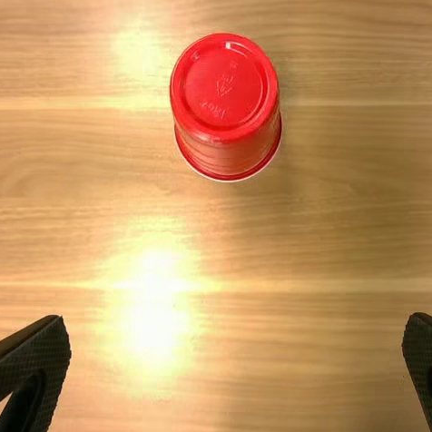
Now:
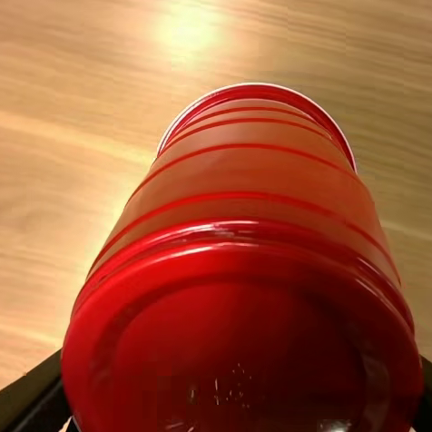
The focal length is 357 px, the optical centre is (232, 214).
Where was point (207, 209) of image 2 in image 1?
moved
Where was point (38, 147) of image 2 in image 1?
[14, 119]
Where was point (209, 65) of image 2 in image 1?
[138, 10]
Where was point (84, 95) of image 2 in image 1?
[42, 64]
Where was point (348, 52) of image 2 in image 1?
out of view
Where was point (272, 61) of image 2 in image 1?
out of view
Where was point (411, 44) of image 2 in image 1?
out of view
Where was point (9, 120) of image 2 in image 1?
out of view
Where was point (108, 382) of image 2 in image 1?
on the gripper
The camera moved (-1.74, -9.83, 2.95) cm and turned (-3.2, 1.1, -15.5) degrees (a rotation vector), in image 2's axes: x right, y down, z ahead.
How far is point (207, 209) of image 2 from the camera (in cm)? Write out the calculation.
In image 1: it moved, so can't triangulate
Estimated depth ≈ 5.5 cm
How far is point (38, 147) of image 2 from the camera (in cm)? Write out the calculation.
In image 1: (14, 119)
Lens distortion: small
Corrected for the turn = (14, 119) rotated by (3.2, -1.1, 15.5) degrees = (37, 38)
Parallax in y = 38 - 147 = -109 px
Pixels from centre = 38 - 214 = -176 px
Depth = (focal length * move down - pixels from centre * move ahead) / parallax = (357 * (-9.83) - (-176) * 2.95) / (-109) = (-3509.31 - (-519.2)) / (-109) = -2990.11 / (-109) = 27.4 cm
